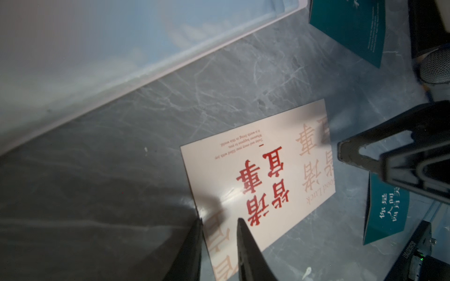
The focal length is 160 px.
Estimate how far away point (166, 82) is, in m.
0.09
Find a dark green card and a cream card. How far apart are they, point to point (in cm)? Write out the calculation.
Dark green card: pixel (352, 20), depth ≈ 16.6 cm
Cream card: pixel (260, 169), depth ≈ 11.8 cm
Offset across the image ≈ 17.6 cm
Depth offset = 16.6 − 11.8 = 4.8 cm
Distance = √(offset across the image² + depth offset²) = √(17.6² + 4.8²) = 18.2 cm
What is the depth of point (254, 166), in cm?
11.6
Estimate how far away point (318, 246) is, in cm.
15.5
